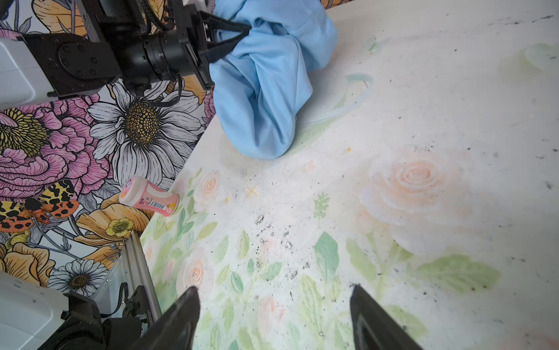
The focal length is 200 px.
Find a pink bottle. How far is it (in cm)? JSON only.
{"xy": [142, 194], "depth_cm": 42.7}
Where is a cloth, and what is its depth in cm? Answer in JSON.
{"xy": [263, 89], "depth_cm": 31.7}
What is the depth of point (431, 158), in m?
0.212
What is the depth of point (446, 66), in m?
0.242
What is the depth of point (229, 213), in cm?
36.8
